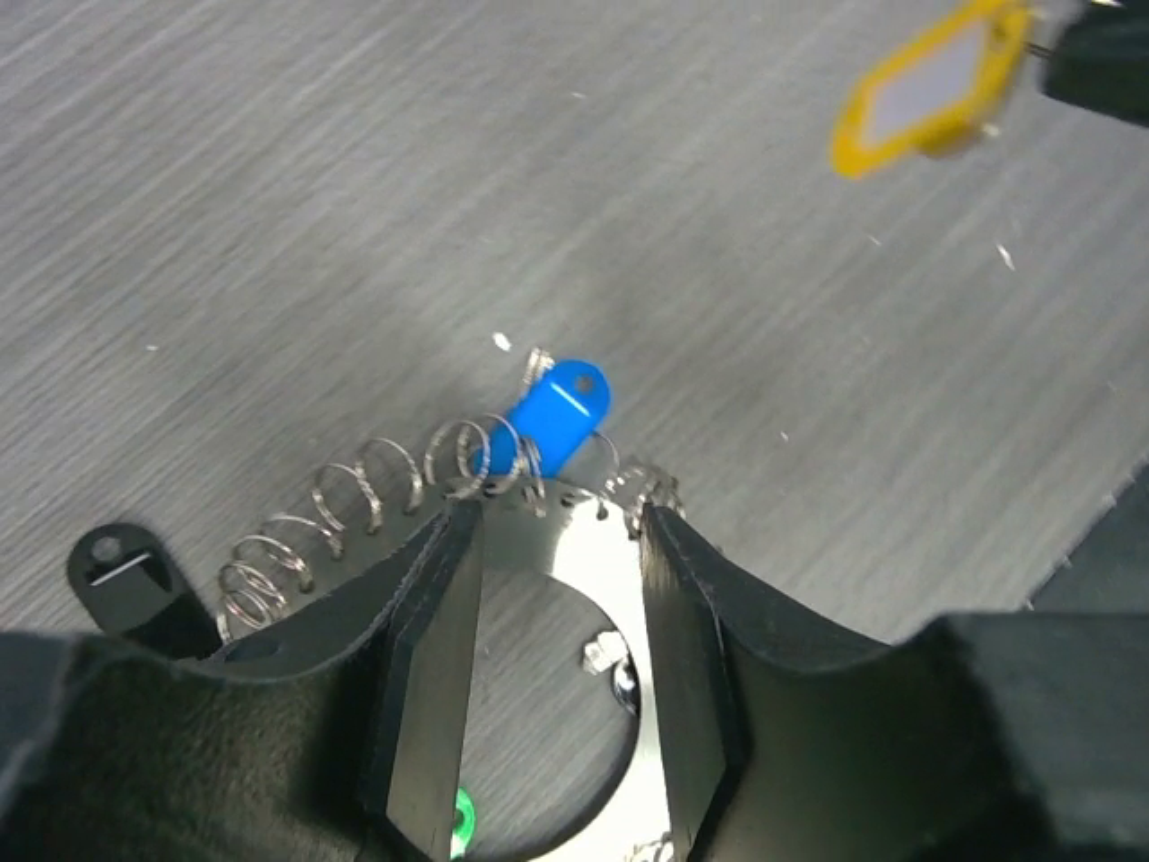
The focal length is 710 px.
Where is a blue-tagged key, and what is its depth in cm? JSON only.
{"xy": [564, 404], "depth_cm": 20.4}
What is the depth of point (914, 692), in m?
0.040
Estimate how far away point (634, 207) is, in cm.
22.2
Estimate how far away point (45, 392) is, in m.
0.184
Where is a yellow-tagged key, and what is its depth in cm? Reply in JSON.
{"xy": [927, 99], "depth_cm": 12.2}
